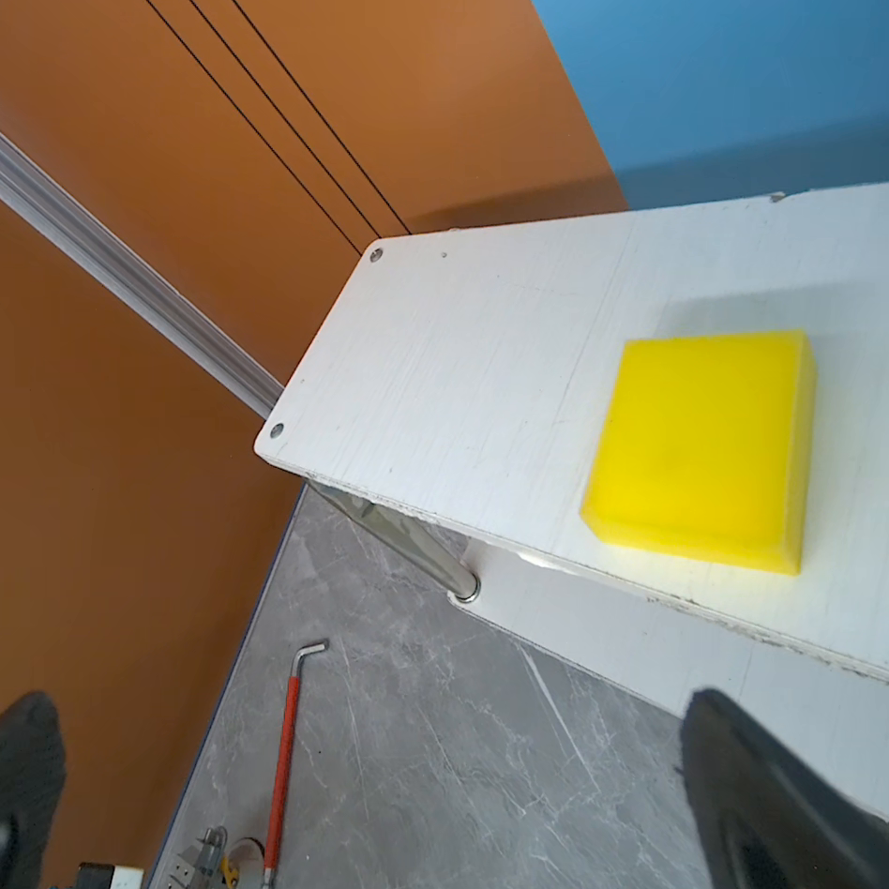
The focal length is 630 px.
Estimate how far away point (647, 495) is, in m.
0.243
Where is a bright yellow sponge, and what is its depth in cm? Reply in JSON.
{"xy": [700, 475], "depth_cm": 23.5}
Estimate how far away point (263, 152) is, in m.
0.618
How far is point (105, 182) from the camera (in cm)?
74.2
